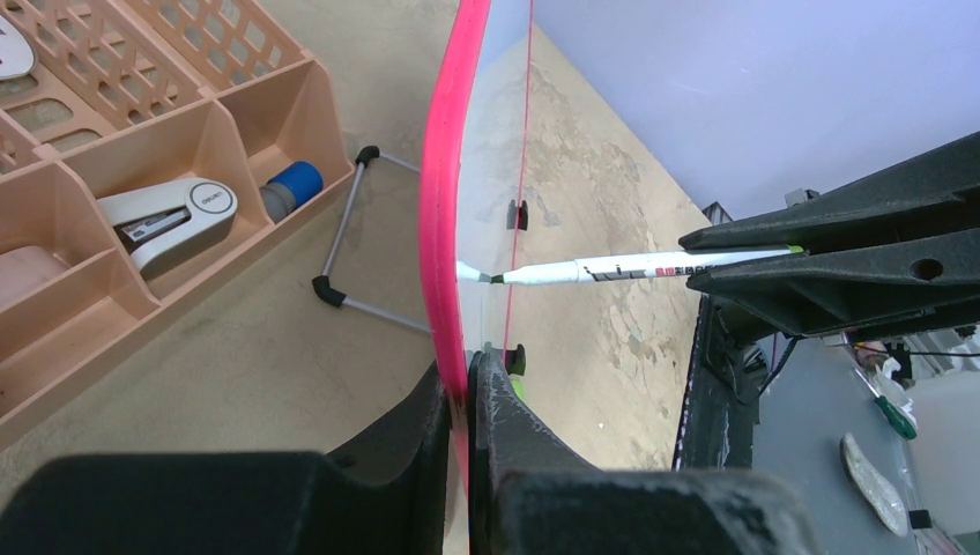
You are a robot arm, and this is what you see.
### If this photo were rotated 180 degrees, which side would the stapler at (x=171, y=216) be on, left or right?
right

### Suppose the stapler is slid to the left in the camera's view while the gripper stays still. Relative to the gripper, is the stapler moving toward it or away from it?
away from it

